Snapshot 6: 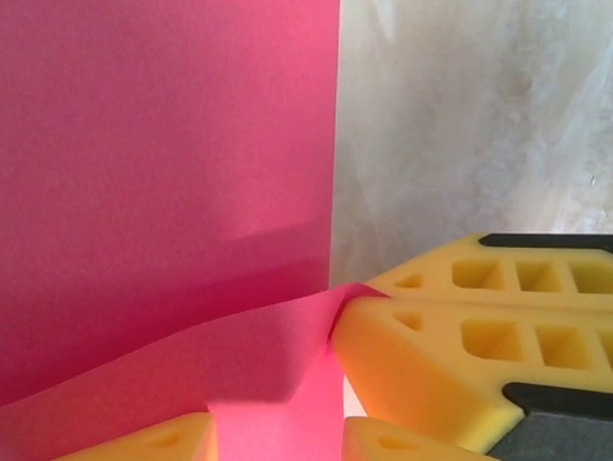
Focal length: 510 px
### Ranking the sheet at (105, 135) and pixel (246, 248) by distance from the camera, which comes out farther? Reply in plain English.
Of the sheet at (105, 135) and pixel (246, 248), the one farther from the camera is pixel (246, 248).

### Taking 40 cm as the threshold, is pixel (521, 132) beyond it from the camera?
No.

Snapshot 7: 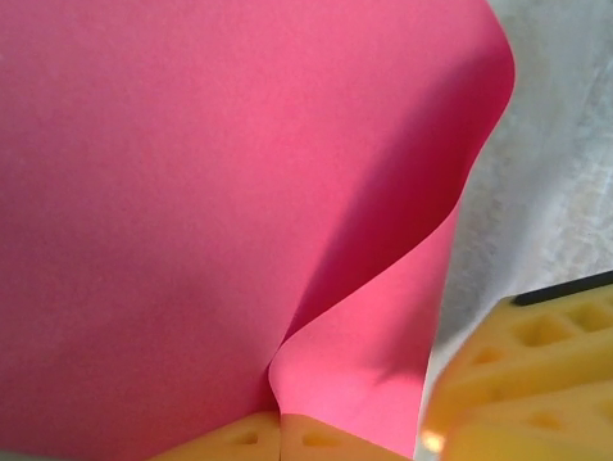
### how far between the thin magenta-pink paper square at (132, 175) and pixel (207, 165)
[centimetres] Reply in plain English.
distance from the thin magenta-pink paper square at (132, 175) to pixel (207, 165) is roughly 1.1 cm

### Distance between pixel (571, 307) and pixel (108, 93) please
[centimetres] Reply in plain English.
The distance separating pixel (571, 307) and pixel (108, 93) is roughly 9.2 cm.

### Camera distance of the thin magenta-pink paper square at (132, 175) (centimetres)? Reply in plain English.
The photo places the thin magenta-pink paper square at (132, 175) at a depth of 5.6 cm.

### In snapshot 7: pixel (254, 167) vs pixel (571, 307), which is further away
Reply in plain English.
Of pixel (254, 167) and pixel (571, 307), the more distant from the viewpoint is pixel (571, 307).

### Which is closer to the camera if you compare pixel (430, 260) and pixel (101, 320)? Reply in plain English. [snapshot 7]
Looking at pixel (430, 260) and pixel (101, 320), the camera sits closer to pixel (101, 320).

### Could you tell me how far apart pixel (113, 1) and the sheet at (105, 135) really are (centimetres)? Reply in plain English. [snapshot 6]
Taking depth into account, pixel (113, 1) and the sheet at (105, 135) are 1.8 cm apart.

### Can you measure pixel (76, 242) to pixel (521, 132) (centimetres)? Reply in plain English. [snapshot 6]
A straight line from pixel (76, 242) to pixel (521, 132) would be 16.3 cm long.

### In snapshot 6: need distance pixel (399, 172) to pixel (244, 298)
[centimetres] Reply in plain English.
Pixel (399, 172) and pixel (244, 298) are 5.8 cm apart.

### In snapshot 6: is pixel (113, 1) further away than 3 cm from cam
Yes.

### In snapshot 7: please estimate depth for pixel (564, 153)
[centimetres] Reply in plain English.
In camera coordinates, pixel (564, 153) has a depth of 18.5 cm.

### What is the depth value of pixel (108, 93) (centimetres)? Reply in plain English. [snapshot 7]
Pixel (108, 93) is at a depth of 5.2 cm.

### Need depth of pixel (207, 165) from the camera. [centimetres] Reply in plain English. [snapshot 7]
Along the camera's viewing axis, pixel (207, 165) is 6.4 cm out.

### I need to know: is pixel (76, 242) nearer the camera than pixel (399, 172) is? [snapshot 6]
Yes.

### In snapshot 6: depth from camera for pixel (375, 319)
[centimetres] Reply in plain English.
Pixel (375, 319) appears at a camera distance of 9.6 cm.

